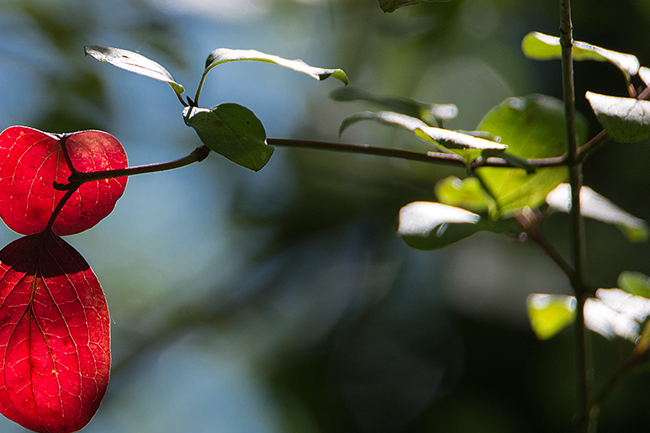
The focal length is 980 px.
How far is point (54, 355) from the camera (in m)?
0.287
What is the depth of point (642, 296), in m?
0.325
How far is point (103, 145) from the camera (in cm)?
29.3
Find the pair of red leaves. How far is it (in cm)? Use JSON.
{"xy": [45, 282], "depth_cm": 28.6}
